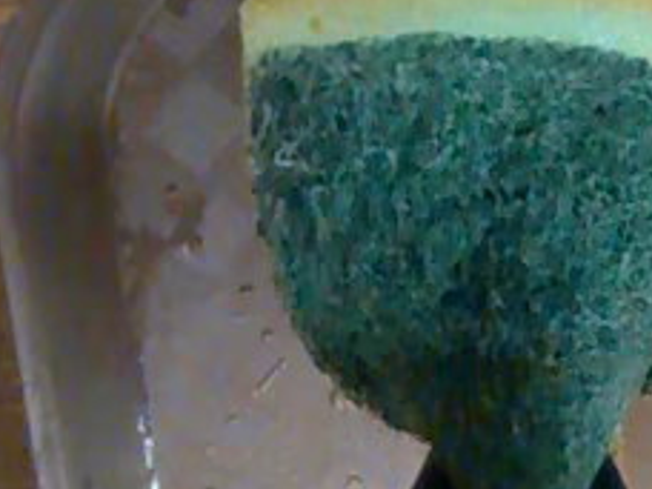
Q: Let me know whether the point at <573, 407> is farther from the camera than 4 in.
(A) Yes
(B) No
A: B
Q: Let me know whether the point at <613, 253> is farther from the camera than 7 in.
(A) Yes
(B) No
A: B
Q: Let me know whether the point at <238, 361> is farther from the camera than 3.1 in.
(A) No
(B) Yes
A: B
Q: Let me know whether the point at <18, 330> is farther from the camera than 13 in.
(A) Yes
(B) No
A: B
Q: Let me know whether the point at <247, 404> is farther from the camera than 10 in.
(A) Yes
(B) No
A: B
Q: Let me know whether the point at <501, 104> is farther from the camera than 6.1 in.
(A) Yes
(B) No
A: B
